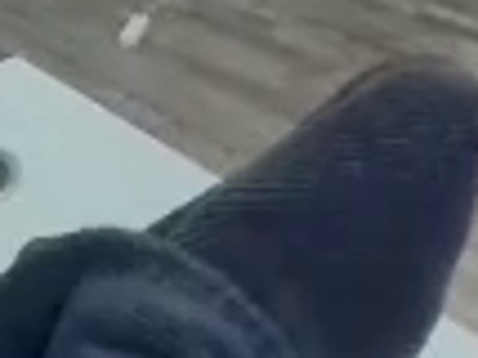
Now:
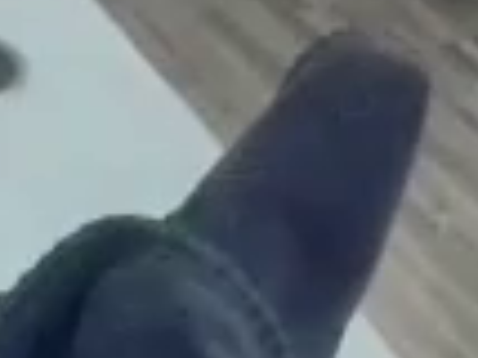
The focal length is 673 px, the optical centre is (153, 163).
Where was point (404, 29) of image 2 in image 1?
[369, 14]
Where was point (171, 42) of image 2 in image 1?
[155, 101]
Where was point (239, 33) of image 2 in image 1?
[217, 72]
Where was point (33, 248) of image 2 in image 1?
hidden
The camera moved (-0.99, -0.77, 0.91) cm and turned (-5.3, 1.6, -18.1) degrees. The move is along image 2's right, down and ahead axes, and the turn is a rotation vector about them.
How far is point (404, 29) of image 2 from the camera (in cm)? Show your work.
Same point in image 1: (369, 14)
Lens distortion: too large to triangulate
Estimated depth ≈ 222.8 cm
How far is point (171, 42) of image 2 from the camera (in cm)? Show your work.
Same point in image 1: (155, 101)
Lens distortion: small
With the camera's turn undone = (155, 101) rotated by (5.3, -1.6, 18.1) degrees = (166, 39)
Shift in x = 166 - 171 = -5 px, too small to triangulate
Estimated depth ≈ 182.2 cm
